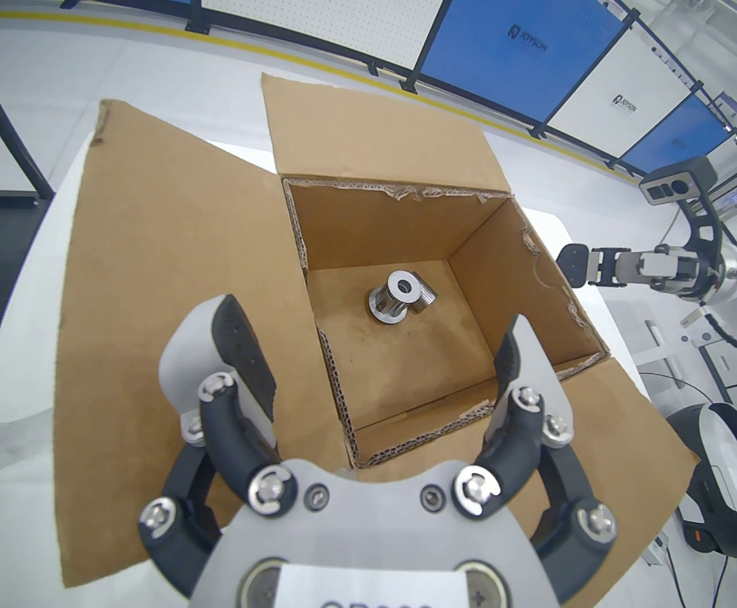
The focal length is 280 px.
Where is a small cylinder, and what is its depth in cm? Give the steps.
Position in the image: (390, 300)
Endpoints: (375, 317), (415, 277)
Apparent span = √((415 − 375)² + (317 − 277)²) = 57 px
Actual span ≈ 7.4 cm
Distance = focal length × actual span ÷ apparent span = 280 × 7.4 ÷ 57 = 36.4 cm
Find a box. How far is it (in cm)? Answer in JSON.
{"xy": [380, 184], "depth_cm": 28.3}
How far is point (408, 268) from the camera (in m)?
0.44
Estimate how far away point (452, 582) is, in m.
0.04
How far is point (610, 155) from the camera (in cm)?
293.9
